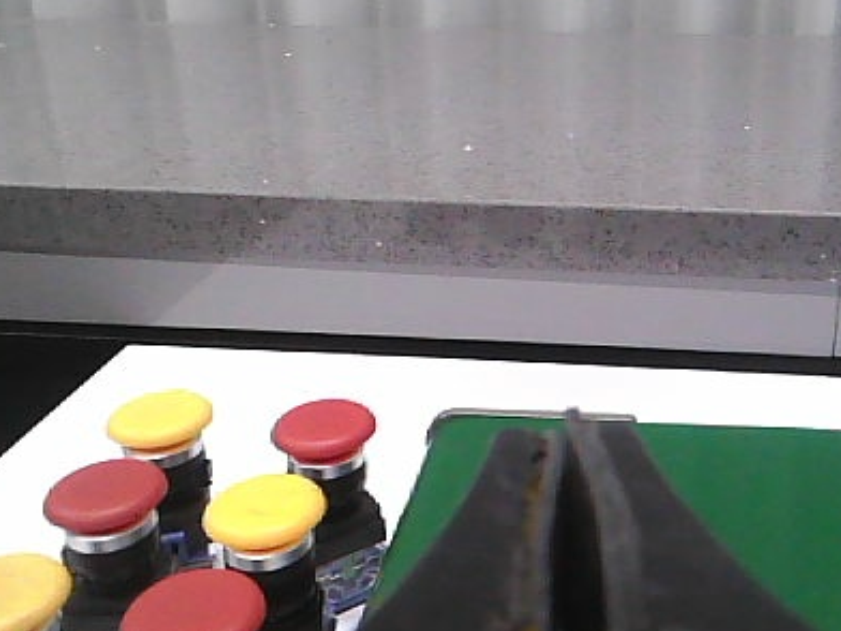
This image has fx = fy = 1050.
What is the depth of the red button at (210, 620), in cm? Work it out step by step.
Actual span ~ 3.7 cm
Opposite edges: (123, 620), (262, 620)
Span in pixels = 262 - 123 = 139 px
Depth = focal length * actual span / span in pixels = 1050 * 3.7 / 139 = 27.9 cm
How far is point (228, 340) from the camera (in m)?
0.634
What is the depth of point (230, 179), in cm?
62.0
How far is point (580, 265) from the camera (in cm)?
58.7
